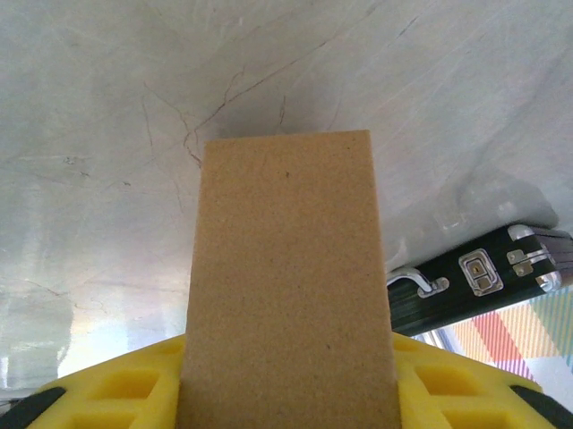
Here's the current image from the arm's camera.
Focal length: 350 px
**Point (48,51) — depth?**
6.2 centimetres

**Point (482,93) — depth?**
11.5 centimetres

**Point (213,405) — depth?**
6.1 centimetres

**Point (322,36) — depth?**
7.6 centimetres

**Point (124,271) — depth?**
16.1 centimetres

